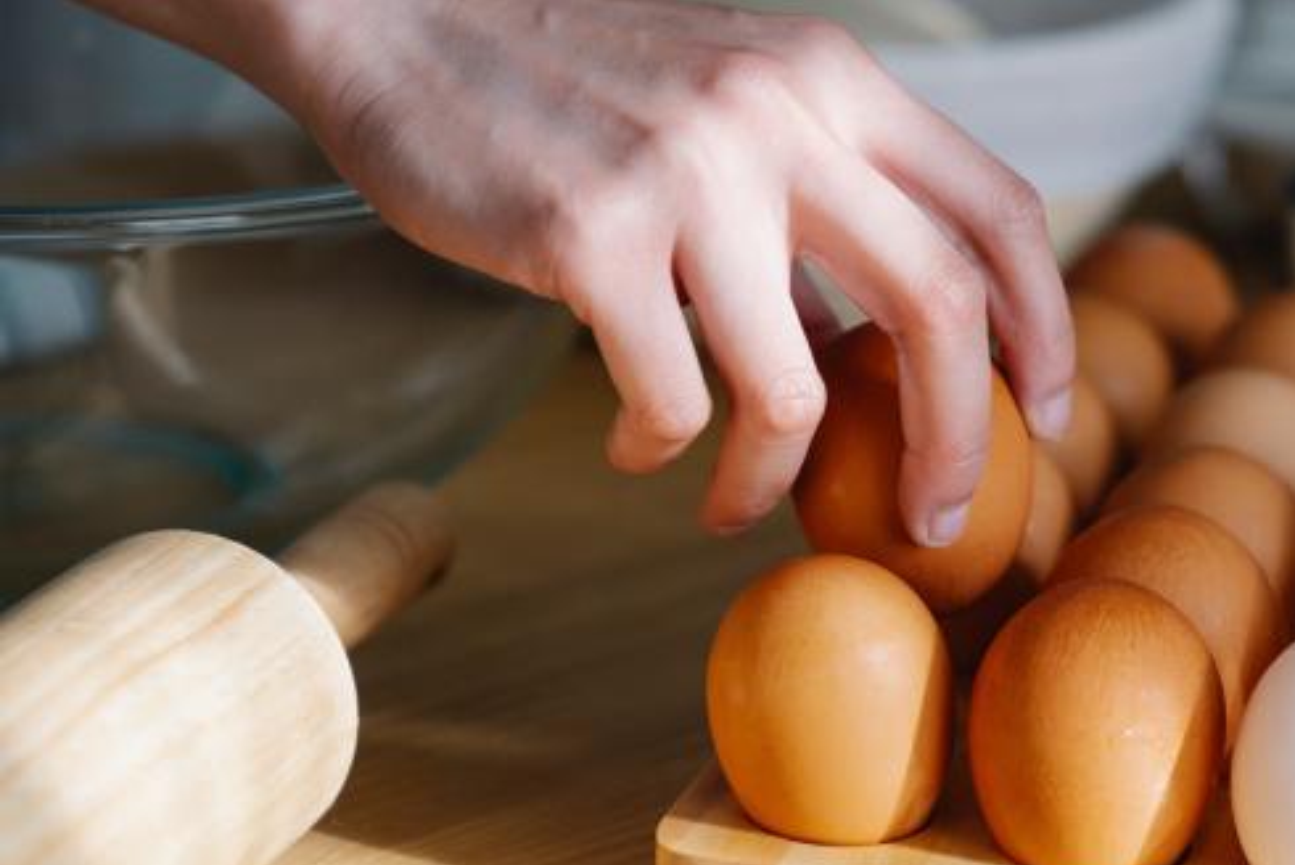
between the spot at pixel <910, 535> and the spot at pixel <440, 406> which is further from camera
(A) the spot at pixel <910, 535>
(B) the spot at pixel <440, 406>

B

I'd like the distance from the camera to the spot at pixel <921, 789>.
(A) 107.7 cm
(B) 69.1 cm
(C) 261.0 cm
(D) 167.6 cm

B

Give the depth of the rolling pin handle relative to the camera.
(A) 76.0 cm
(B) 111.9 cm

A

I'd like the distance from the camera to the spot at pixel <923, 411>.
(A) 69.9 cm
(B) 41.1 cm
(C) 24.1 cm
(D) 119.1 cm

A

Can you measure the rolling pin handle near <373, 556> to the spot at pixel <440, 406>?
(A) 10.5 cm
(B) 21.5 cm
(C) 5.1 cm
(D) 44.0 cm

A

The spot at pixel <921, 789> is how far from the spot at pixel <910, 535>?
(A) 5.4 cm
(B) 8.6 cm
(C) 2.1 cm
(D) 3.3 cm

A

